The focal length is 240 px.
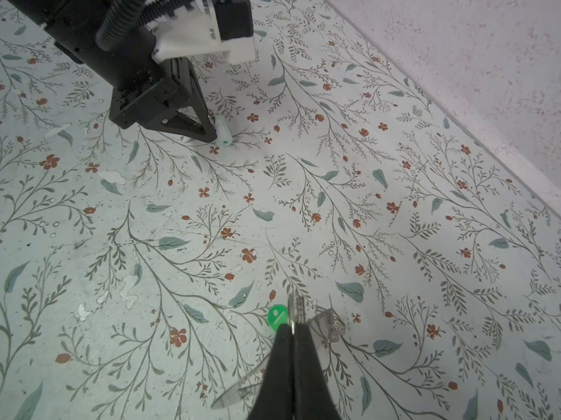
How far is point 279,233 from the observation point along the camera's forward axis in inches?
11.11

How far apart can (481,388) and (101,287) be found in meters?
0.395

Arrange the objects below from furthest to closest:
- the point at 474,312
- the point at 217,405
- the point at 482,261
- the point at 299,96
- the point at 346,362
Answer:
the point at 299,96 > the point at 482,261 > the point at 474,312 > the point at 346,362 > the point at 217,405

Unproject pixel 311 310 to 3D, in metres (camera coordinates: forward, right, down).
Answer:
(0.250, 0.034, 0.099)

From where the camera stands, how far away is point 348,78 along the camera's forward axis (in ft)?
1.376

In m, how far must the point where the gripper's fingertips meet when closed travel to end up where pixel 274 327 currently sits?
0.156

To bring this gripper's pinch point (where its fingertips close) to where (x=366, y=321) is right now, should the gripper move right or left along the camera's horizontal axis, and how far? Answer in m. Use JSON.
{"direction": "right", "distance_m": 0.088}

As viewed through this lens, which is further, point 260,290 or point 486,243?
point 486,243

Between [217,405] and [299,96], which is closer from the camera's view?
[217,405]

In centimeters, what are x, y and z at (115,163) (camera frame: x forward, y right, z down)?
(29.8, -19.9, -5.3)

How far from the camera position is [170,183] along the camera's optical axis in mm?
295

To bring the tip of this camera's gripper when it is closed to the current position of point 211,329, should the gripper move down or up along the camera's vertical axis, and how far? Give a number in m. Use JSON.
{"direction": "down", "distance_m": 0.060}

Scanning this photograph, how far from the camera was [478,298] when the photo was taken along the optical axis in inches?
10.80

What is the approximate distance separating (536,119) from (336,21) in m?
0.409

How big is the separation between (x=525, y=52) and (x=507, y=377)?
0.419 m

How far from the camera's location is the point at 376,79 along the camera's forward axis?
428mm

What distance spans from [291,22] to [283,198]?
1.278 ft

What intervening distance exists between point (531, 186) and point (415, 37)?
12.95 inches

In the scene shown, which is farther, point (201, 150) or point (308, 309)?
point (201, 150)

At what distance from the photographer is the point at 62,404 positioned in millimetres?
204

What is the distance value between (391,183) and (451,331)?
0.183 metres

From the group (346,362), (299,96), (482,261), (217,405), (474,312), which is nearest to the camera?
(217,405)

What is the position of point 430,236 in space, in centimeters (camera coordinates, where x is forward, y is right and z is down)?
(30.3, 20.0, 3.3)

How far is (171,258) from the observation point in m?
0.259

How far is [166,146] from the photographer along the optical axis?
31.7 centimetres

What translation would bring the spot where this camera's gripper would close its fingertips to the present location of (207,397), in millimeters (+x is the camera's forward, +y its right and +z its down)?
(118, -68, 105)

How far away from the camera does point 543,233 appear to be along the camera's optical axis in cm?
32.4
